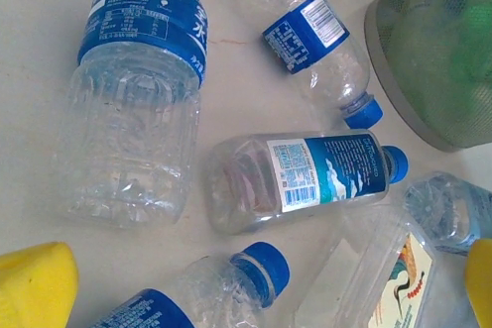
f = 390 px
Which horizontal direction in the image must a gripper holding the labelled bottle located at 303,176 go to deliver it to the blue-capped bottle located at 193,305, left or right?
Left.
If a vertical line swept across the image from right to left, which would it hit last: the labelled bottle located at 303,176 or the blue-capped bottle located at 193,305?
The blue-capped bottle.
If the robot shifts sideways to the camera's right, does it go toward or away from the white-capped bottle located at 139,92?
Away from.
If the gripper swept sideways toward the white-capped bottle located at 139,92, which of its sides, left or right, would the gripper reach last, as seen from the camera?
Left.
